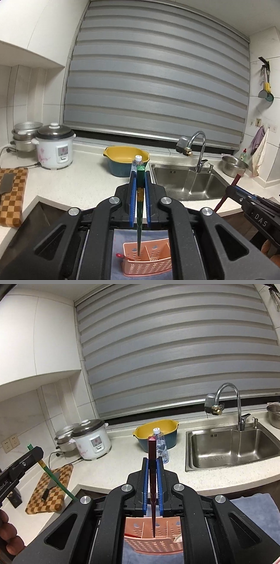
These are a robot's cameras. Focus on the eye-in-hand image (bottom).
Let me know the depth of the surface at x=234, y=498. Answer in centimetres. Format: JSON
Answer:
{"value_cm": 35.9}
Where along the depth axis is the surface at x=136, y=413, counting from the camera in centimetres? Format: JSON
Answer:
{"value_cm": 107.0}
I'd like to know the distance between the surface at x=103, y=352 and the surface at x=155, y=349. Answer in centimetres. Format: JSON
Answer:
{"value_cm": 43.1}
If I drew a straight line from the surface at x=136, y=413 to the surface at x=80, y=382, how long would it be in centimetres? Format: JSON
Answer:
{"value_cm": 59.7}
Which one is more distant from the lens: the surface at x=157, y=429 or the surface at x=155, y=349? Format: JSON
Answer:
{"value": "surface at x=155, y=349"}
